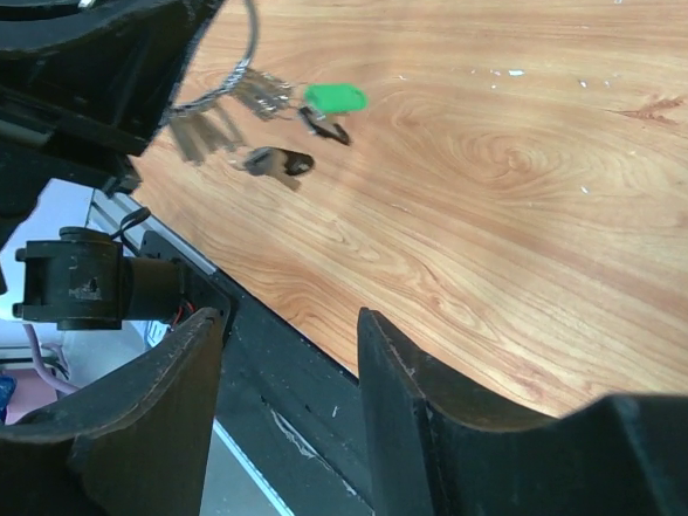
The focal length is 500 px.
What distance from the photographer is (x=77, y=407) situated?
74mm

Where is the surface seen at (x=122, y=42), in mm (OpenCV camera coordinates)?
(-92, -90, 199)

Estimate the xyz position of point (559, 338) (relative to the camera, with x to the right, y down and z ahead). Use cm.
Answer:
(10.7, 4.0, 26.3)

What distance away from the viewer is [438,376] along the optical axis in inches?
3.67

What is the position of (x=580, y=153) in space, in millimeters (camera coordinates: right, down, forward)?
(117, -52, 264)

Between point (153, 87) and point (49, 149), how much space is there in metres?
0.06

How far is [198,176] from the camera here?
1.684ft

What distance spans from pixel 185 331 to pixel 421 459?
0.07 metres

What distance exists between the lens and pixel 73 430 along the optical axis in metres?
0.06

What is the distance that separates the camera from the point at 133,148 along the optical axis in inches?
8.90

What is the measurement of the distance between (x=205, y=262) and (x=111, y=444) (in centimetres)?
44.5

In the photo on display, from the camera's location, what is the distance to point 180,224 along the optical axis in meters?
0.53

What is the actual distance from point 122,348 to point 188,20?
1.614 ft

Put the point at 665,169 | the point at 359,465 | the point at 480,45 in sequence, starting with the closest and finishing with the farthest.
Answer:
the point at 665,169 → the point at 480,45 → the point at 359,465

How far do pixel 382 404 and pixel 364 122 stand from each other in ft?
0.94

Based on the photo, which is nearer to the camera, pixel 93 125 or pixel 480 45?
pixel 93 125

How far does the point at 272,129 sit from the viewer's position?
0.43 metres

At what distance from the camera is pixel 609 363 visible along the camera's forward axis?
0.813ft

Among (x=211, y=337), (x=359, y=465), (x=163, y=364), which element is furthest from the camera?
(x=359, y=465)

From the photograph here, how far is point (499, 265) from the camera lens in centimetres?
28.9

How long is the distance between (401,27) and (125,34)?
20.8 centimetres

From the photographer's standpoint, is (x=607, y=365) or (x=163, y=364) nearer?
(x=163, y=364)

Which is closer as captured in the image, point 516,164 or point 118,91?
point 118,91
